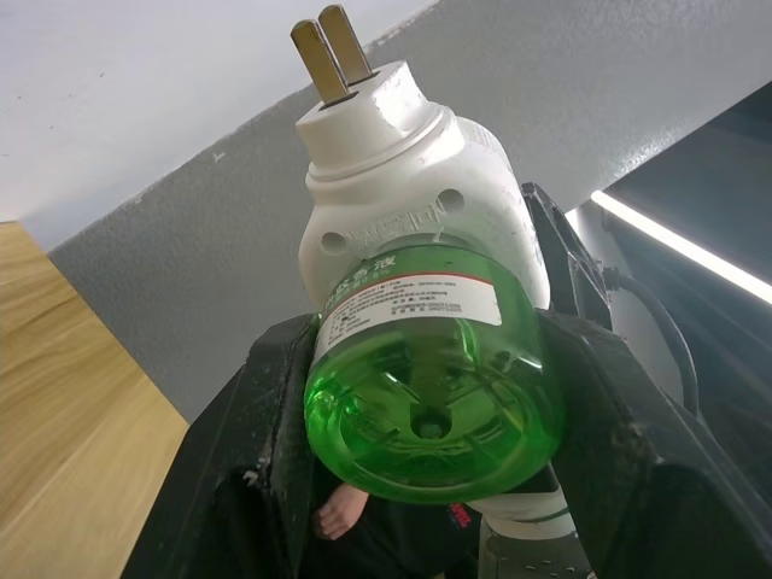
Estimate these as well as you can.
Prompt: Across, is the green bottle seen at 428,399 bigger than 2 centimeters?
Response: yes

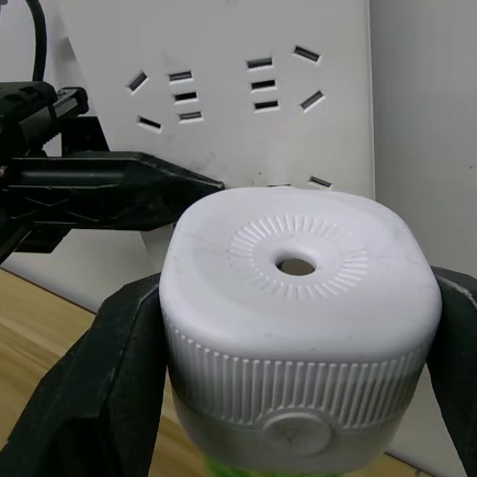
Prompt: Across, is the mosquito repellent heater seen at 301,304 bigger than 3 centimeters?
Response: yes

